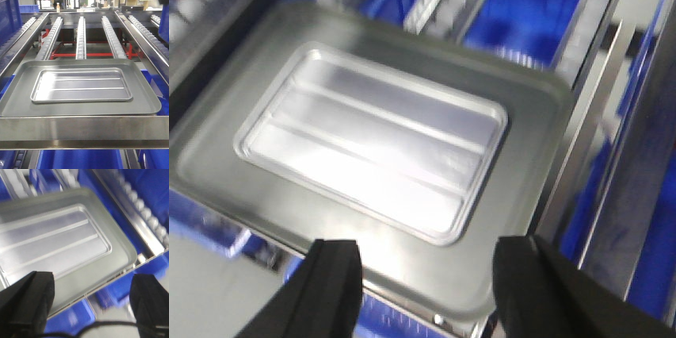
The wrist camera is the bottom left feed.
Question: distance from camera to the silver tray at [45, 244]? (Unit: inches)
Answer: 15.7 in

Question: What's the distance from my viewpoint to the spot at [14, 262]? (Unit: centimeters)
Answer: 35.7 cm

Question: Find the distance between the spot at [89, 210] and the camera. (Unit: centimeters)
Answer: 47.9 cm

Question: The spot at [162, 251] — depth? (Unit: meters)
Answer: 0.492 m

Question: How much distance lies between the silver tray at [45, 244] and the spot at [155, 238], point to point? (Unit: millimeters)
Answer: 296 mm

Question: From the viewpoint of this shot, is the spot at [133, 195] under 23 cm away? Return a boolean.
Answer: False

